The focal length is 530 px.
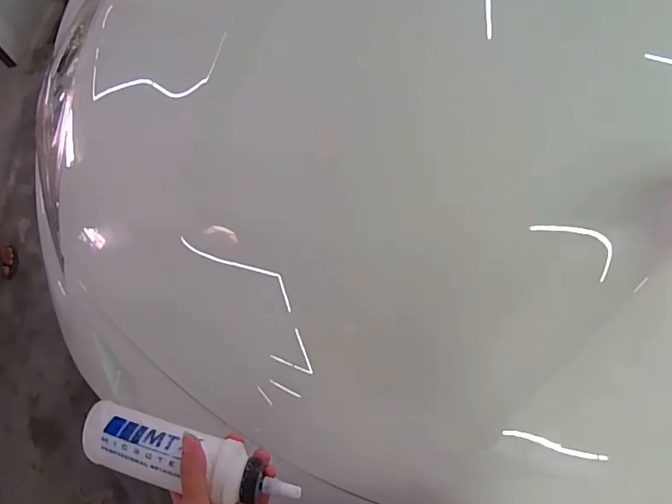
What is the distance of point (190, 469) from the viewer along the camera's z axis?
38.2 centimetres

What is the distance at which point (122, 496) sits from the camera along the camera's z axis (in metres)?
1.382

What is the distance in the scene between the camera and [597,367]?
564 mm

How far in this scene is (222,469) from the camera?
395 millimetres

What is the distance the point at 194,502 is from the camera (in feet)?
1.221

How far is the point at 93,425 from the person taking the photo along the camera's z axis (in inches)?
16.19

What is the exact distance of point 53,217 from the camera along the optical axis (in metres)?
0.829
